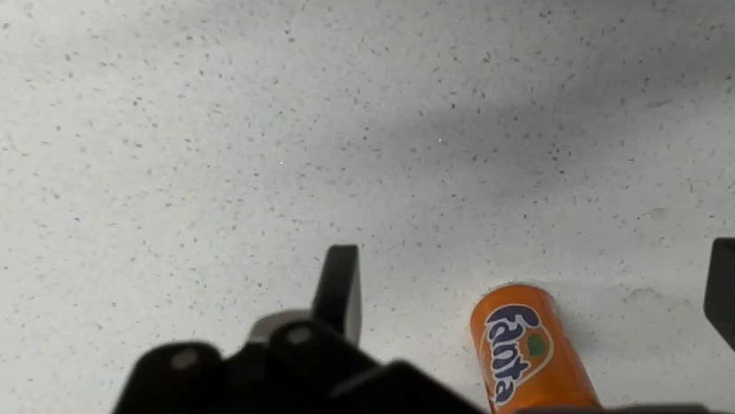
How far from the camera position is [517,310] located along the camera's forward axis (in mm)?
381

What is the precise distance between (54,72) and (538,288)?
0.973 ft

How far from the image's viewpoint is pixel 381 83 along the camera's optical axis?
33.5 cm

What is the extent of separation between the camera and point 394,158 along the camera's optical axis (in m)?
0.358

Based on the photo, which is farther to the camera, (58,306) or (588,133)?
(58,306)

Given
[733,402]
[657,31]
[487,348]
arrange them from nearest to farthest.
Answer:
[657,31], [487,348], [733,402]

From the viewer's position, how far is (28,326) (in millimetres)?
410

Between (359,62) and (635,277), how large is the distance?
224 millimetres

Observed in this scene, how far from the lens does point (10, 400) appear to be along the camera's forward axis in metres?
0.440

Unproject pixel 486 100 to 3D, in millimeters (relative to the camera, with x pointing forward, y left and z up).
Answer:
(341, -63, 57)

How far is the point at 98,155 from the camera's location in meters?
0.353

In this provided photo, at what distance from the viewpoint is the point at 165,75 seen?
1.086 feet

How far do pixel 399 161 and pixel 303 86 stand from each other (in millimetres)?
67

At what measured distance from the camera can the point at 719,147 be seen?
358mm

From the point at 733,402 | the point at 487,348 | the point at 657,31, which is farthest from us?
the point at 733,402

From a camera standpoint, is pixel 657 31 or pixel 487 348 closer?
pixel 657 31

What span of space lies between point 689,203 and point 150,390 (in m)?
0.357

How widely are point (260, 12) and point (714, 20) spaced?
0.230 meters

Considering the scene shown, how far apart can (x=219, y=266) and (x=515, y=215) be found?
0.177 m

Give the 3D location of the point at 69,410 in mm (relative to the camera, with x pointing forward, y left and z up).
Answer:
(448, 197, -135)

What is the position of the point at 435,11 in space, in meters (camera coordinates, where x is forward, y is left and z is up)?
(0.317, -0.034, 0.096)

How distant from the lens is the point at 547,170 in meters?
0.363

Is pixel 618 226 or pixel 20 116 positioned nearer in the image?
pixel 20 116
